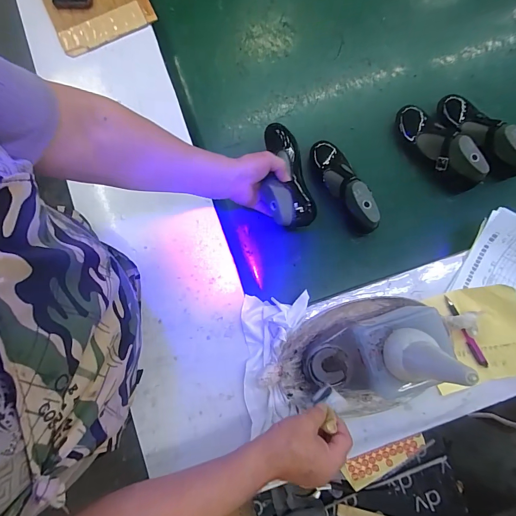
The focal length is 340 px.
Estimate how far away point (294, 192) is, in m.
0.596
